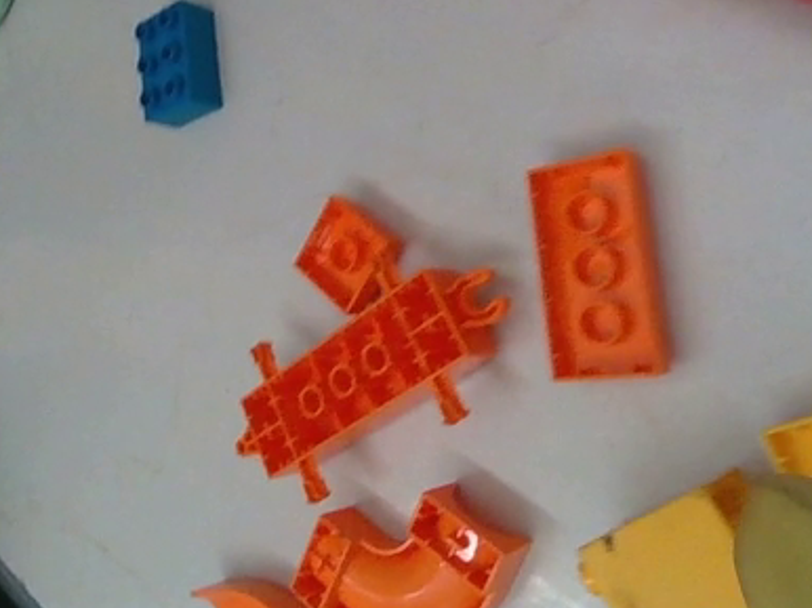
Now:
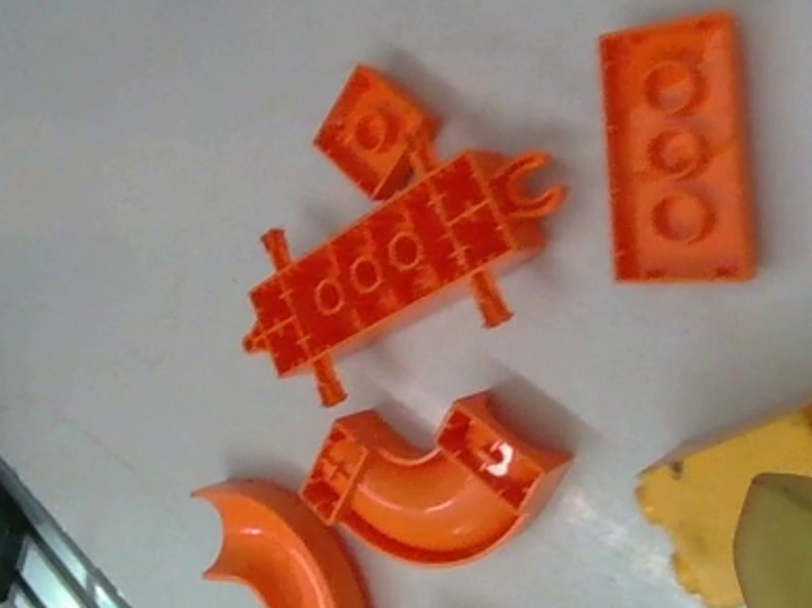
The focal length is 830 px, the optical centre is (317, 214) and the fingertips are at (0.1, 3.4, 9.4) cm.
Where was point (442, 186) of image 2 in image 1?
[404, 301]
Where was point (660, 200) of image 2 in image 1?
[587, 308]
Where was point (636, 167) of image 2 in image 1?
[565, 280]
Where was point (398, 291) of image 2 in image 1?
[371, 394]
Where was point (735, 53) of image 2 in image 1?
[638, 183]
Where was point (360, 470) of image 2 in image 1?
[344, 561]
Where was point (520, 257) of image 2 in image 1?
[474, 361]
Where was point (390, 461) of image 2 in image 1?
[370, 552]
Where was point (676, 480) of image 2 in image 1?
[609, 553]
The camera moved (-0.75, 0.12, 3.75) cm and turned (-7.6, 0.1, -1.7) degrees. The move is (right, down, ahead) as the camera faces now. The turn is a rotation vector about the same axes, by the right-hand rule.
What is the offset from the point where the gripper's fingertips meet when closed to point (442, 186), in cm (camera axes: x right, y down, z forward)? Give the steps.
Match in image 1: (404, 301)
Lens distortion: small
Corrected for the turn = (404, 301) rotated by (7.6, -0.1, 1.7) degrees = (401, 193)
Disparity in x = 401 - 442 = -41 px
Pixels from centre = 401 - 317 = 84 px
Depth = (focal length · move right - pixels from centre · move ahead) / disparity = (830 · (-0.75) - 84 · 3.75) / (-41) = (-622.5 - 315) / (-41) = -937.5 / (-41) = 22.9 cm
Right of the camera = (x - centre x) · depth / focal length = (442 - 317) · 22.9 / 830 = 3.4 cm
Down from the camera = (y - centre y) · depth / focal length = (186 - 214) · 22.9 / 830 = -0.8 cm
From the fingertips = (right, down, depth) - fingertips = (3.4, -0.8, 22.9) - (0.1, 3.4, 9.4) = (3.3, -4.2, 13.5) cm
Is that point where the fingertips would close? no
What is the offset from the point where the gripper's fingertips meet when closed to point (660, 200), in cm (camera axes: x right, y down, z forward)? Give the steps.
Match in image 1: (587, 308)
Lens distortion: small
Corrected for the turn = (587, 308) rotated by (7.6, -0.1, 1.7) degrees = (582, 205)
Disparity in x = 582 - 660 = -78 px
Pixels from centre = 582 - 317 = 265 px
Depth = (focal length · move right - pixels from centre · move ahead) / disparity = (830 · (-0.75) - 265 · 3.75) / (-78) = (-622.5 - 993.75) / (-78) = -1616.25 / (-78) = 20.7 cm
Right of the camera = (x - centre x) · depth / focal length = (660 - 317) · 20.7 / 830 = 8.6 cm
Down from the camera = (y - centre y) · depth / focal length = (200 - 214) · 20.7 / 830 = -0.3 cm
From the fingertips = (right, down, depth) - fingertips = (8.6, -0.3, 20.7) - (0.1, 3.4, 9.4) = (8.5, -3.7, 11.3) cm
Is that point where the fingertips would close? no
